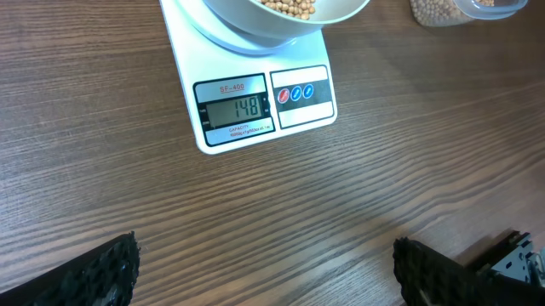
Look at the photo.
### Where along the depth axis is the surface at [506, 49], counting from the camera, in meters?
0.478 m

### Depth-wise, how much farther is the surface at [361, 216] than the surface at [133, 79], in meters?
0.090 m

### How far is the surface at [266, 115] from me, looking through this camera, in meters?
0.259 m

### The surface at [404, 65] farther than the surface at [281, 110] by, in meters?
0.101 m

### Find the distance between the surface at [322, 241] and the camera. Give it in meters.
0.294 m

